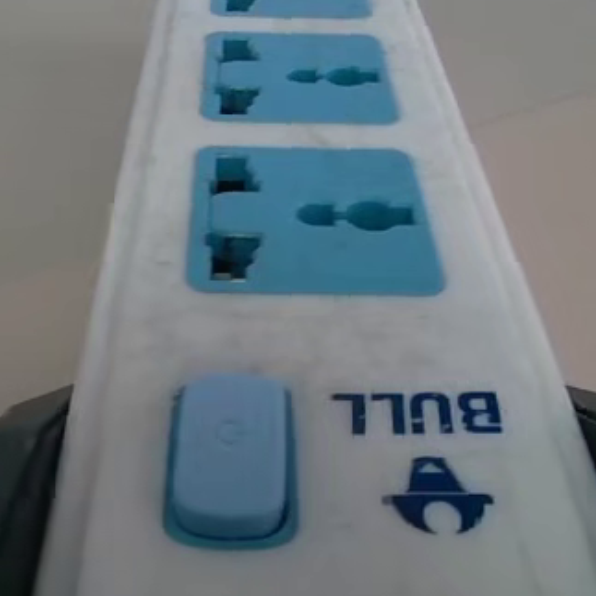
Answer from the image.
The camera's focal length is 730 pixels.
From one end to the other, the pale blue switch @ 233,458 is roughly 0.7 inches.
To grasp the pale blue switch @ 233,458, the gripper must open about 0.5 inches.
